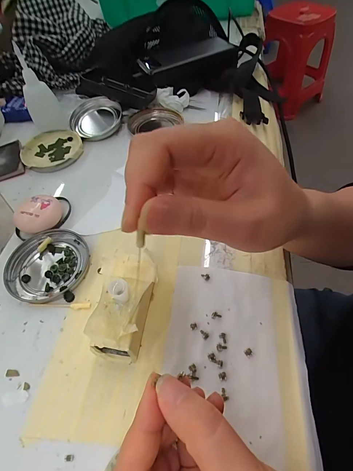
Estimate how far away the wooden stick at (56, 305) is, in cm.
24.9
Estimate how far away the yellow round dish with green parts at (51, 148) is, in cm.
38.0
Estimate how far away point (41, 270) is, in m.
0.269
